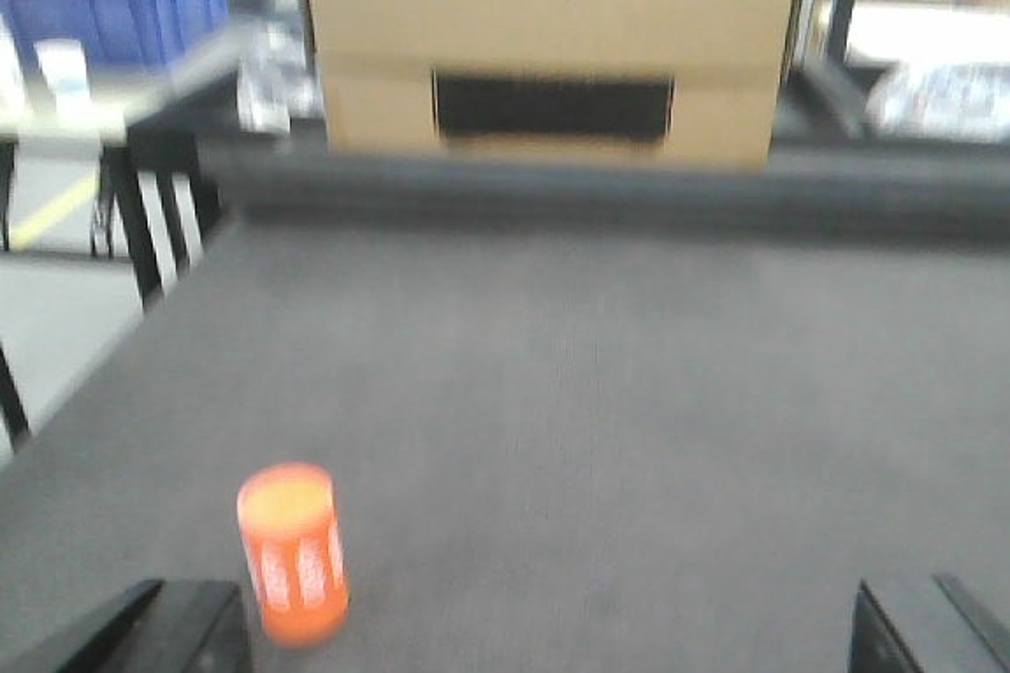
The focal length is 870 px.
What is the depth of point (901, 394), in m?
0.657
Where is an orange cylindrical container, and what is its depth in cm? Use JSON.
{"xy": [287, 505], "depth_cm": 42.4}
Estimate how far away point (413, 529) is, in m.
0.521
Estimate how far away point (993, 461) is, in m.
0.592
